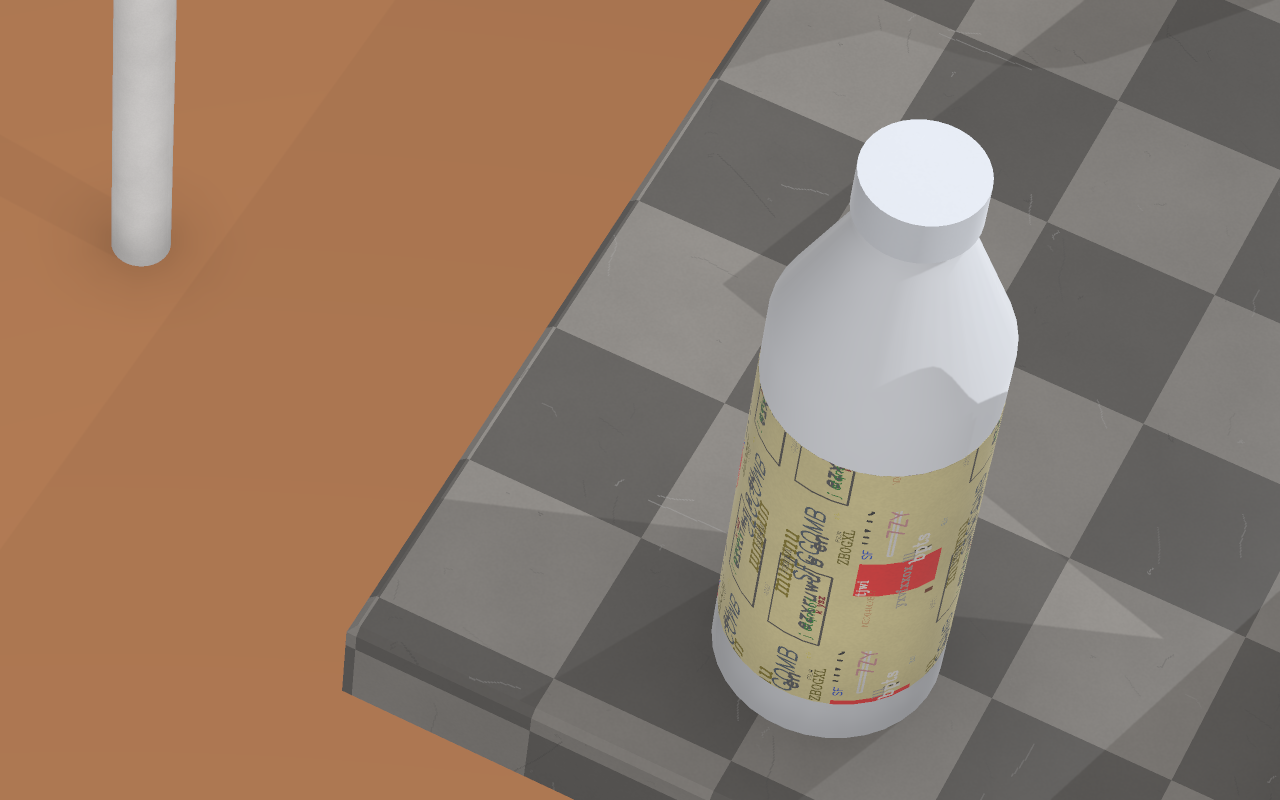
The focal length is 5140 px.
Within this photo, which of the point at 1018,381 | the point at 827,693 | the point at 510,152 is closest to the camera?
the point at 827,693

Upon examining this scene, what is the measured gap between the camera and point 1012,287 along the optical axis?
1.333 metres

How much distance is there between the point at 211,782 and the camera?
2.244m

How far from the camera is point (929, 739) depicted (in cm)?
124.7

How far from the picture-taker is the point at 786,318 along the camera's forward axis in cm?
115.0

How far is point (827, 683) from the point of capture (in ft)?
4.022

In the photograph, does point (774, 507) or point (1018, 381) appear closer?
point (774, 507)

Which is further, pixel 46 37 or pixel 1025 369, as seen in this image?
pixel 46 37

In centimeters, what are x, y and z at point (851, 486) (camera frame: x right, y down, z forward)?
(4.8, 2.0, 116.2)

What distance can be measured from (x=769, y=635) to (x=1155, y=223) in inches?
7.69

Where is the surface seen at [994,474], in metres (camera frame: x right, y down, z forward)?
(0.089, 0.019, 1.296)

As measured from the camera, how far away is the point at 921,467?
1.157m

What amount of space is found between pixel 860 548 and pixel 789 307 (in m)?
0.065

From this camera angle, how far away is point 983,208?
1.113m

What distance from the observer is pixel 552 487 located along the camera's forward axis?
1.282m

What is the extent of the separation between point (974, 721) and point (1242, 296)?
15.6cm

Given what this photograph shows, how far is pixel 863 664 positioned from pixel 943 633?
0.025 meters
